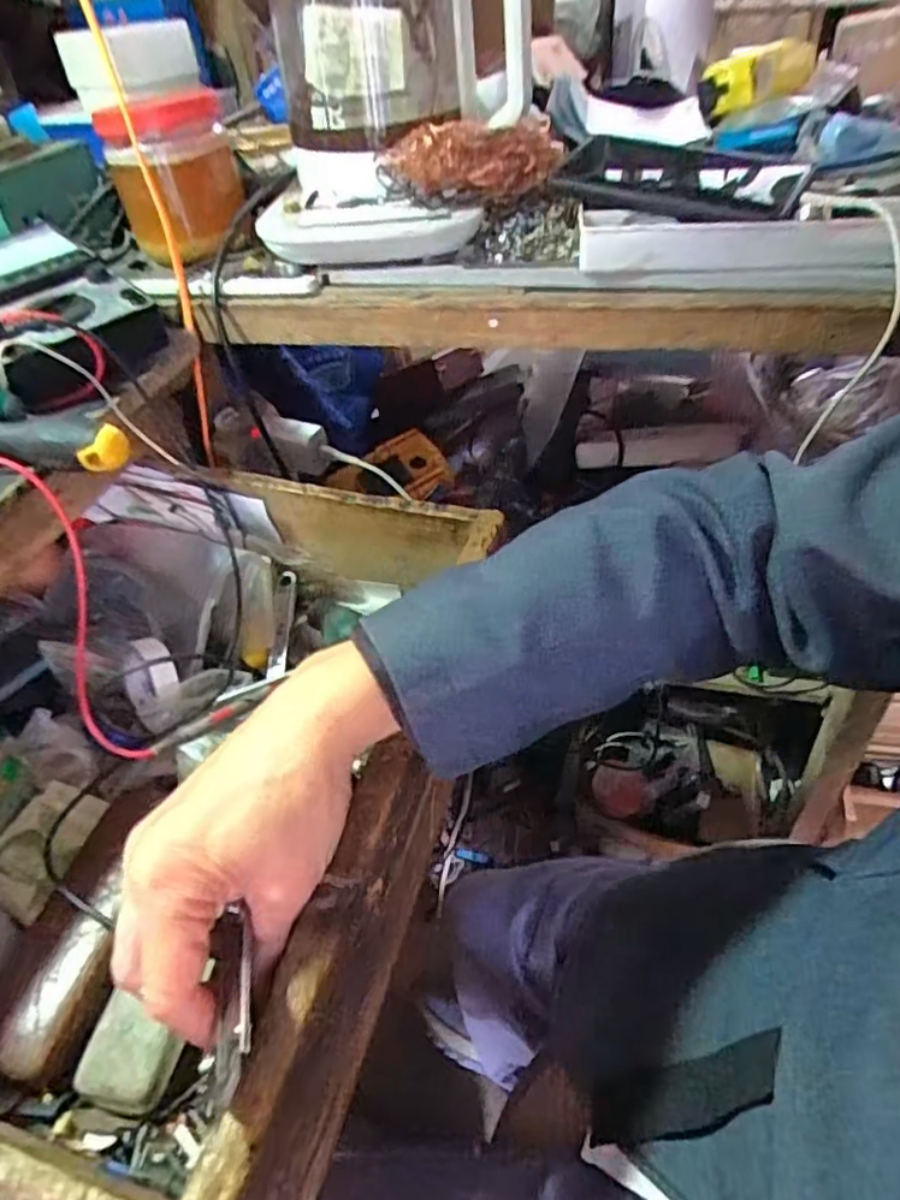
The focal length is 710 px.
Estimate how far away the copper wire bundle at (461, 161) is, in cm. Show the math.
Opposite edges: (378, 165), (565, 159)
Actual size ≈ 13.2 cm
Size in the image = √((565 − 378)² + (165 − 159)²) = 187 px
Depth = focal length × actual size / size in the image = 710 × 13.2 / 187 = 50.1 cm
